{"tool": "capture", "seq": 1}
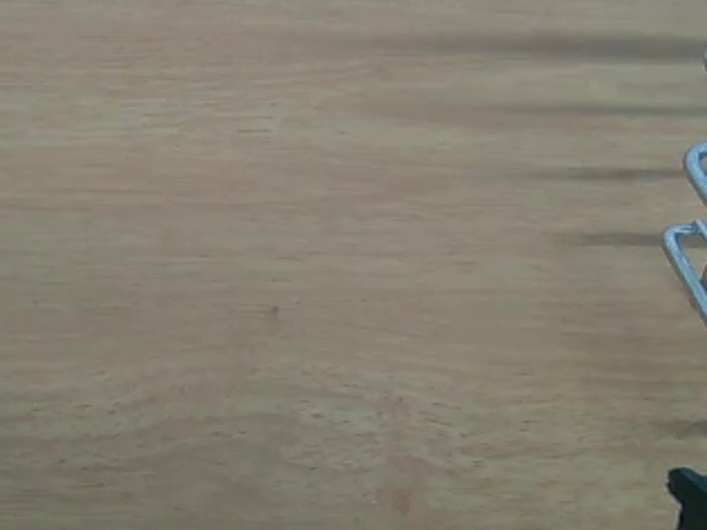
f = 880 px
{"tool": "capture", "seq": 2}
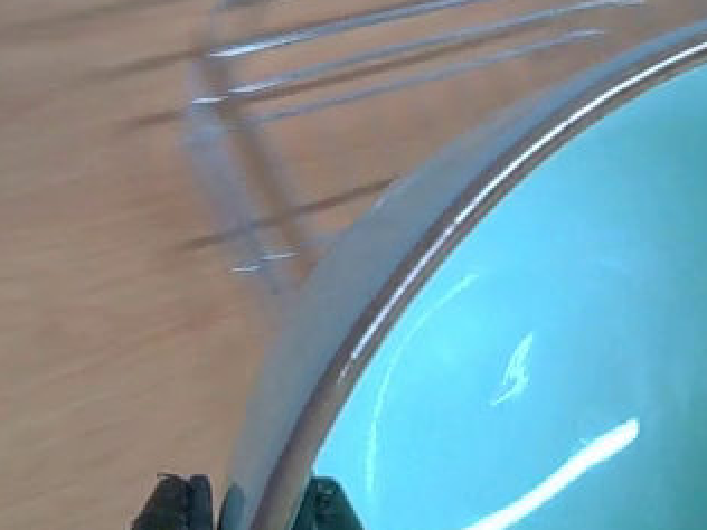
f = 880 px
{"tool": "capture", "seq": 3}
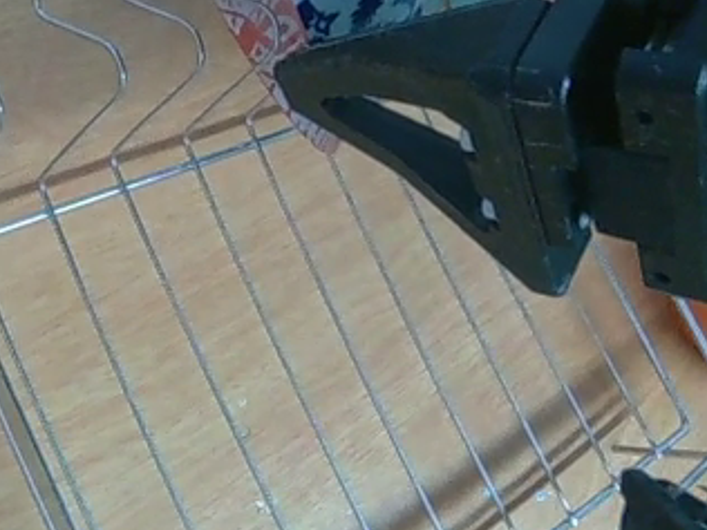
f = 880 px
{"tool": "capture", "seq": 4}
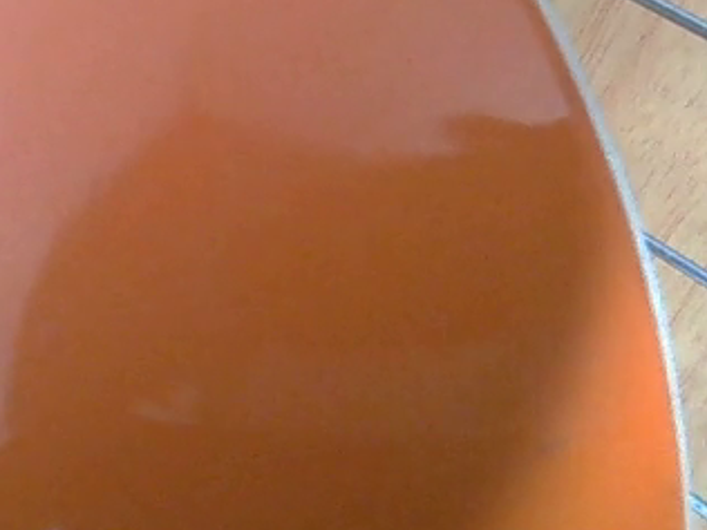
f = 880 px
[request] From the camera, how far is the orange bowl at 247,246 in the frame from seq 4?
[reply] 6.3 cm.
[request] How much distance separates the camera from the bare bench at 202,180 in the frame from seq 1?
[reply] Depth: 25.8 cm.
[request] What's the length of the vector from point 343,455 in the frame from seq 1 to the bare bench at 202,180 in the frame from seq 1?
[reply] I'd say 9.7 cm.
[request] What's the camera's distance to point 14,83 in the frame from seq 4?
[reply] Looks like 6.5 cm.
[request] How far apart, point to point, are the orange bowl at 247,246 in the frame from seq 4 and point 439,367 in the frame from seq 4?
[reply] Roughly 1.6 cm in a straight line.
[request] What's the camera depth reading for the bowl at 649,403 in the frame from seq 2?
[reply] That's 15.6 cm.
